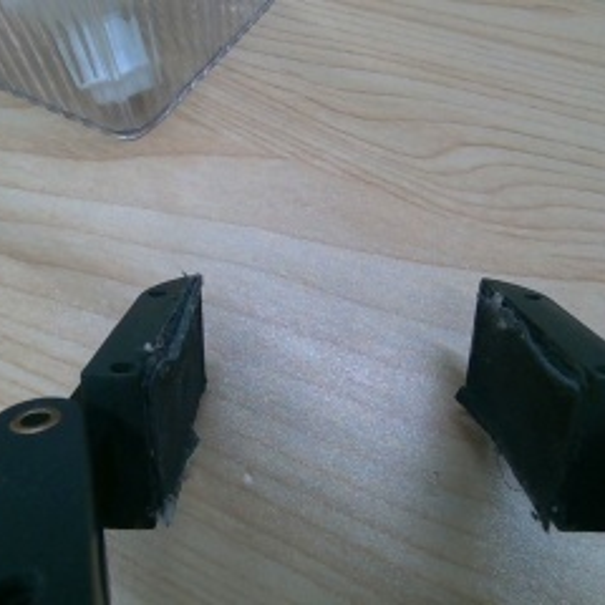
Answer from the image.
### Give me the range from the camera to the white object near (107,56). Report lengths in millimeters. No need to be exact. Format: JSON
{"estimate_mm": 120}

